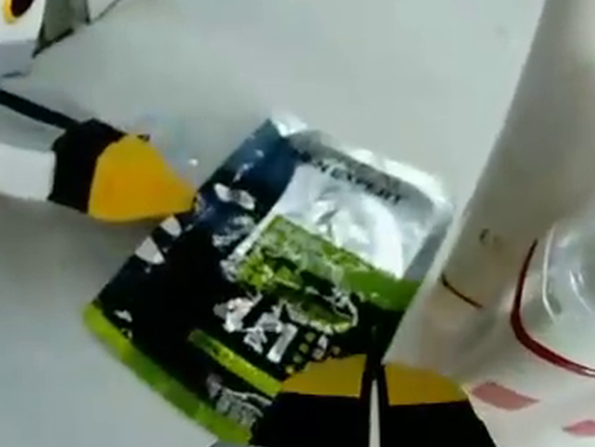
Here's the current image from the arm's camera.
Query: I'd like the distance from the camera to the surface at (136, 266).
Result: 152 mm.
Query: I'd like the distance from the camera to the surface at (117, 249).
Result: 160 mm.
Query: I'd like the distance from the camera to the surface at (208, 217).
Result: 167 mm.
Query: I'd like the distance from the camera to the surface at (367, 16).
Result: 334 mm.
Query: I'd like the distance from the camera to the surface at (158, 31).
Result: 317 mm.
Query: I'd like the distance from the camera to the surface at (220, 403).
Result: 118 mm.
